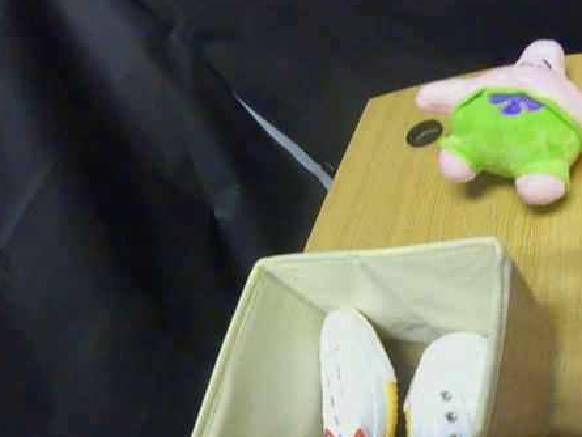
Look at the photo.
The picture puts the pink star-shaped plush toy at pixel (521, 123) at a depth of 36.8cm.
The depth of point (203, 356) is 90.1cm.
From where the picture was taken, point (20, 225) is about 67.8cm away.
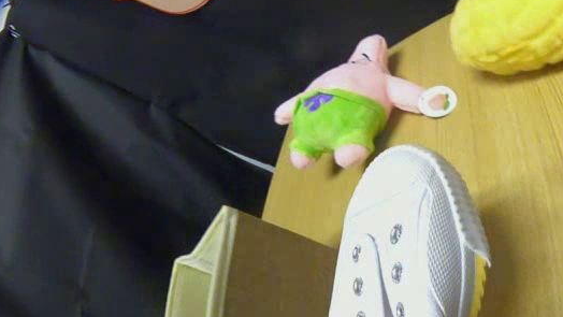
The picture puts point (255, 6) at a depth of 80.2cm.
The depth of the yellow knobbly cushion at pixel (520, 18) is 23.3cm.
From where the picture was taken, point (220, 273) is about 25.3cm away.
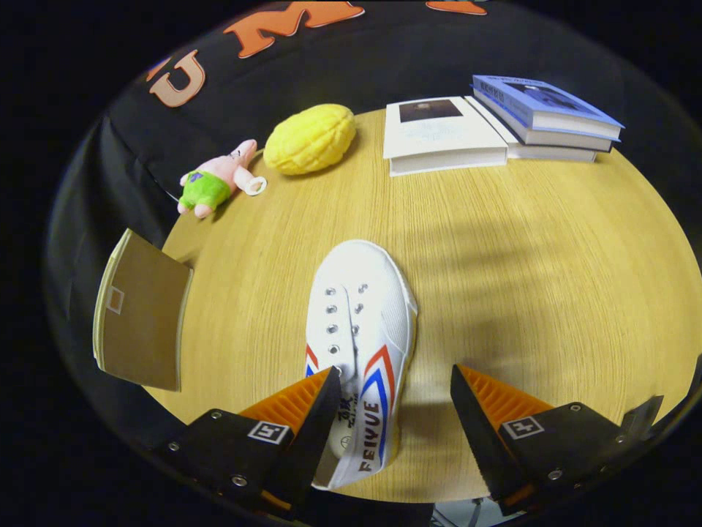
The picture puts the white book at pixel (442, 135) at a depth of 27.3cm.
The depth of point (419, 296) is 20.5cm.
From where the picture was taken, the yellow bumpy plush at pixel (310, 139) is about 31.6cm away.
